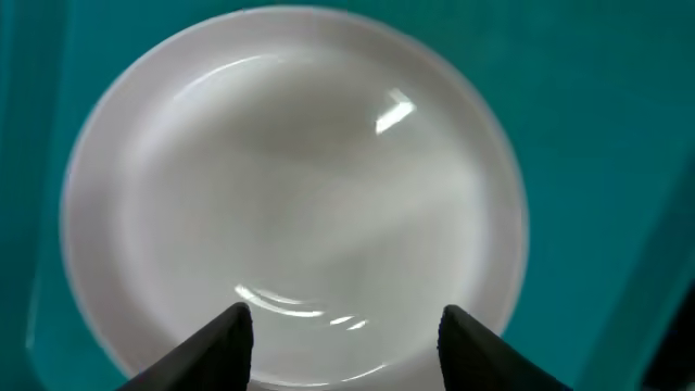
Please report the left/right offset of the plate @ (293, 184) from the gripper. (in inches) left: 1 in
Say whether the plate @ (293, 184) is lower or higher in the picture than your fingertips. higher
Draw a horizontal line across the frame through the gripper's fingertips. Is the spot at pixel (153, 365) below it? yes
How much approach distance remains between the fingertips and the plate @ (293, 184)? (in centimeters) 7 cm
